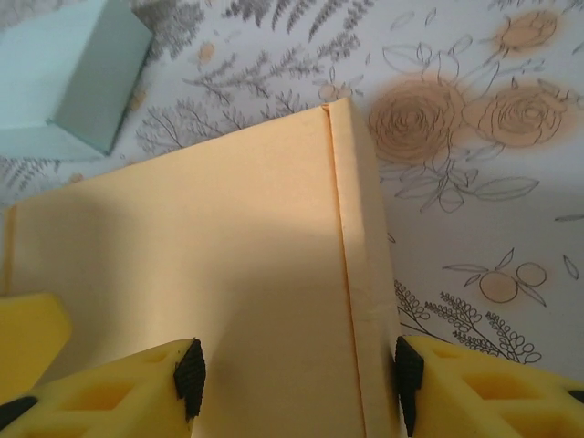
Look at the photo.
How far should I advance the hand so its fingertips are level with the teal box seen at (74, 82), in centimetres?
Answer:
Around 17.0 centimetres to go.
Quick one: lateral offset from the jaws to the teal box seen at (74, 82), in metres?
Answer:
Probably 0.139 metres left.
